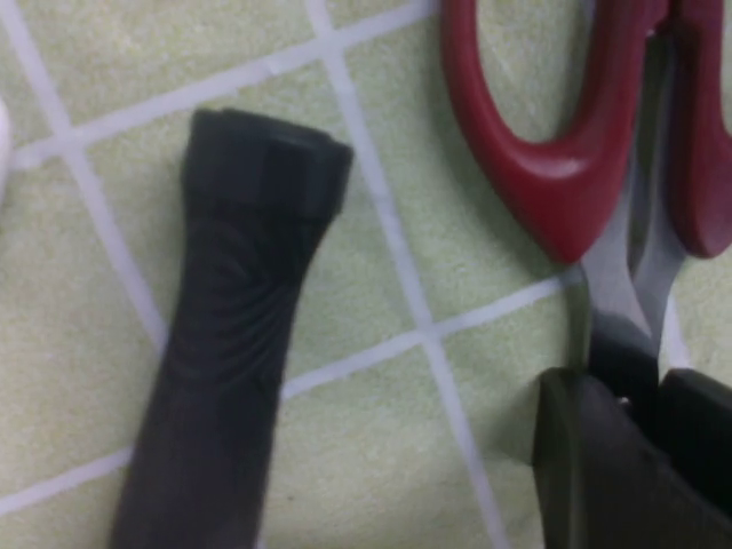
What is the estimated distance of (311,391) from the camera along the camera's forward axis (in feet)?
0.371

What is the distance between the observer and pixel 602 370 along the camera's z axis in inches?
4.47

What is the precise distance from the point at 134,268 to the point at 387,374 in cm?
4.3

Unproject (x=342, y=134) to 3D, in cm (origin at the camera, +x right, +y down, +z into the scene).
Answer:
(-0.3, -2.4, 10.5)

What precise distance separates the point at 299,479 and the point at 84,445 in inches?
1.36

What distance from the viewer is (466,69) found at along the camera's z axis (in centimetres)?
10.0

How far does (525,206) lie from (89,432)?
76 mm

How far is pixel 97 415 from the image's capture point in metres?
0.109

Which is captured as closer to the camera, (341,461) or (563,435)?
(563,435)

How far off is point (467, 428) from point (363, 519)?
24mm

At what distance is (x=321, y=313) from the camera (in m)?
0.110

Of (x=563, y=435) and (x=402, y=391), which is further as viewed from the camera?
(x=402, y=391)

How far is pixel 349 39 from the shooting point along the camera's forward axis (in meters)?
0.102

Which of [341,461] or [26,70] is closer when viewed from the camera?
[26,70]

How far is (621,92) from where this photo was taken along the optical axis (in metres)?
0.103

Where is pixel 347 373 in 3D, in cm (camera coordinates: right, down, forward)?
(-0.2, 1.4, 11.3)

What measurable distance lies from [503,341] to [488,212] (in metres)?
0.022

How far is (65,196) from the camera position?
10.1 cm

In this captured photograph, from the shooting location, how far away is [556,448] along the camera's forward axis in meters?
0.101

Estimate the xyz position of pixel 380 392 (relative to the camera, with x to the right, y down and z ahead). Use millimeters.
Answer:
(3, 17, 115)
